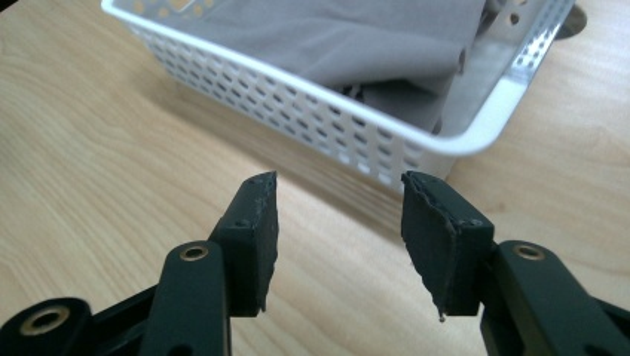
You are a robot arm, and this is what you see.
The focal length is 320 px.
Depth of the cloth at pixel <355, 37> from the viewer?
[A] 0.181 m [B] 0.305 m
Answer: A
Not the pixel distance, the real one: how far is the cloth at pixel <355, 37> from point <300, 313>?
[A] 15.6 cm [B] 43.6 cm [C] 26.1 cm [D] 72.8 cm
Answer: A
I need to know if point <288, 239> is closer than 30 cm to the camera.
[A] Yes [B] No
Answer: A
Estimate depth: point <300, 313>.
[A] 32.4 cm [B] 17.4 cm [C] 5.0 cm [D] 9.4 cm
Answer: B
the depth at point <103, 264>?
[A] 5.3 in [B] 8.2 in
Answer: B
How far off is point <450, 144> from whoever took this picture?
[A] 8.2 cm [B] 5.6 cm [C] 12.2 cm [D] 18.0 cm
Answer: C
